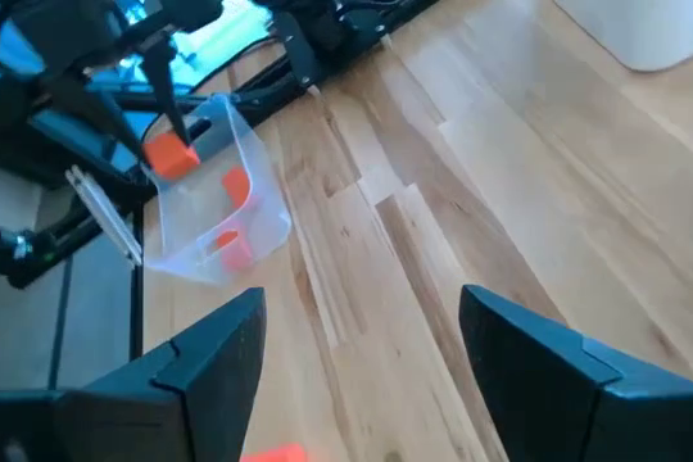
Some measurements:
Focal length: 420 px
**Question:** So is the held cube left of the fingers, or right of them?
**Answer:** left

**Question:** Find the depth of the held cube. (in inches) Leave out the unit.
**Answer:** 13.5

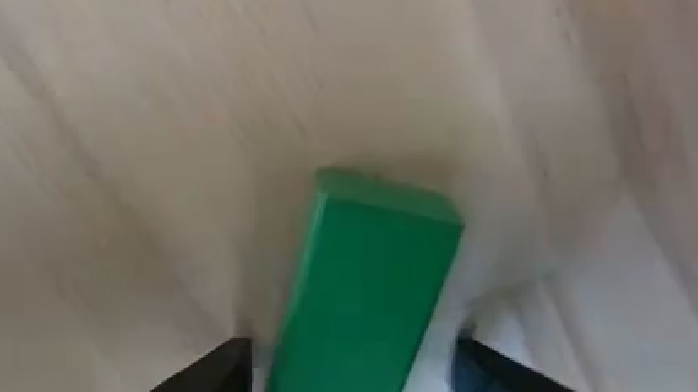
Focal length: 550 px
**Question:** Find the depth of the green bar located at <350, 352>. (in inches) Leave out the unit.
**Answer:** 3.6

